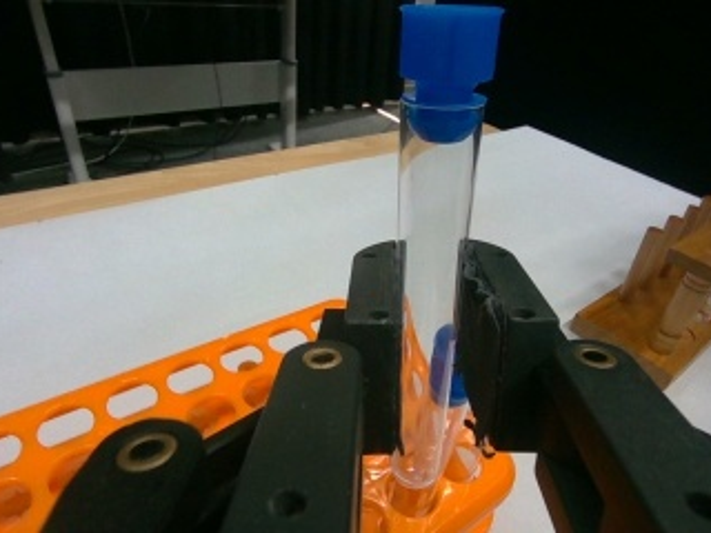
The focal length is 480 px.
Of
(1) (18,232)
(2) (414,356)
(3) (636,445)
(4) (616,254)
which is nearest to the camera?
(3) (636,445)

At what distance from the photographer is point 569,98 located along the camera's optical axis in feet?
3.88

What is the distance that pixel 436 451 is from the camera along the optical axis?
4.03 inches

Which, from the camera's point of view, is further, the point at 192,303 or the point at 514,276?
the point at 192,303

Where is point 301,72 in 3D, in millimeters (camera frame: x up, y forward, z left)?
(928, 2321, 257)

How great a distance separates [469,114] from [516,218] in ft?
1.33

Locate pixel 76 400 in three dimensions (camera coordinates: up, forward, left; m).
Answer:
(-0.051, 0.189, 0.105)

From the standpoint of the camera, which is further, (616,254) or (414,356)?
(616,254)

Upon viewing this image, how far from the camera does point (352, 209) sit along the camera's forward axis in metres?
0.43

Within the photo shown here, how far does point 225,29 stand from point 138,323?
199.6 cm

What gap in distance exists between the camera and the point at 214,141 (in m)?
2.12

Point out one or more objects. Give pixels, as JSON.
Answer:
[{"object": "orange rack", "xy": [189, 385]}, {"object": "clear test tube", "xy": [436, 212]}]

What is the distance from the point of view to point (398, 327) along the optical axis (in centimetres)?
8.3

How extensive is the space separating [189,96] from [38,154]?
2.159 feet

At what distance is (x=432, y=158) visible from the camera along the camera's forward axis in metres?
0.07

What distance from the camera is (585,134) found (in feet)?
3.84

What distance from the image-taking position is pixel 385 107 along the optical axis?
2699mm

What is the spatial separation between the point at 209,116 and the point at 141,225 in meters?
2.03
